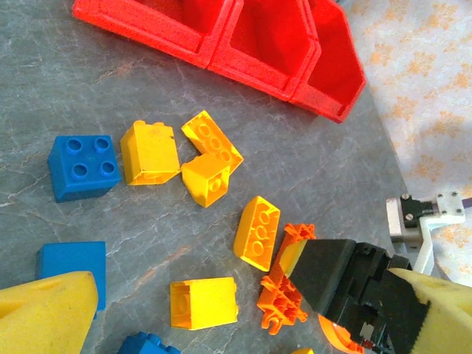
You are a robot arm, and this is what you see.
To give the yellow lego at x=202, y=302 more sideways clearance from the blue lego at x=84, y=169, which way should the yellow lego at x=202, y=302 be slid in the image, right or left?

right

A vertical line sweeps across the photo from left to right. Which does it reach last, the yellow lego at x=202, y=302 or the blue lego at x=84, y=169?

the yellow lego

